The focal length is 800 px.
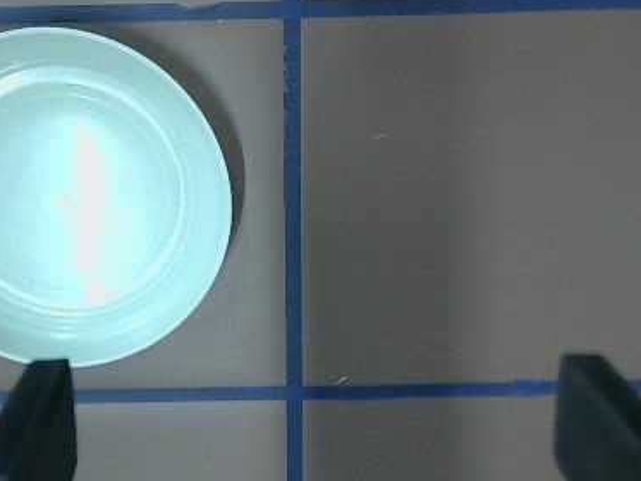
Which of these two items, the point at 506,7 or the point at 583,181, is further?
the point at 583,181

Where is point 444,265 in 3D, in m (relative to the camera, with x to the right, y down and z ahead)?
(0.074, 0.015, 0.493)

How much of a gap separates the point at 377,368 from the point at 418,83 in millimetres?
178

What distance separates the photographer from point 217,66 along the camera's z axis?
0.450 m

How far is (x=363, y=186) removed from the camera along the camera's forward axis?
476 millimetres

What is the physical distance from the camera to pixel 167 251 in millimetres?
469

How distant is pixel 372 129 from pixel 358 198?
42 mm

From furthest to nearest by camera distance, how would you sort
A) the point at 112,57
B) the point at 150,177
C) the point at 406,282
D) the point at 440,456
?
the point at 440,456
the point at 406,282
the point at 150,177
the point at 112,57

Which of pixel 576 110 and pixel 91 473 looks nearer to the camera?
pixel 576 110

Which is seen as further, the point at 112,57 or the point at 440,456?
the point at 440,456

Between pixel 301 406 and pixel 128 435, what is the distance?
4.41 inches

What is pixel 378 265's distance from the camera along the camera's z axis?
490 millimetres

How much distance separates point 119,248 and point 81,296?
3.8 cm

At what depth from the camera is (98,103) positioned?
0.443m

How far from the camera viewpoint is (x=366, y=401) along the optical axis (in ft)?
1.695

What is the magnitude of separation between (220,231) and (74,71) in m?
0.122

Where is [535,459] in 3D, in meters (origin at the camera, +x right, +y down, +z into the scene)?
(0.136, 0.139, 0.536)

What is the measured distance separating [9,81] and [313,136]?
175mm

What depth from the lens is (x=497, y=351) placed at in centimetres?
51.2

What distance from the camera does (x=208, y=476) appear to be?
52.5cm

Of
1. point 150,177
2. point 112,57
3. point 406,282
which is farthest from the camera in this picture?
point 406,282

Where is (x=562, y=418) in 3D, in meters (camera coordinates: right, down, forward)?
(0.043, 0.031, 0.149)

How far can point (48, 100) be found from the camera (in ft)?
1.445
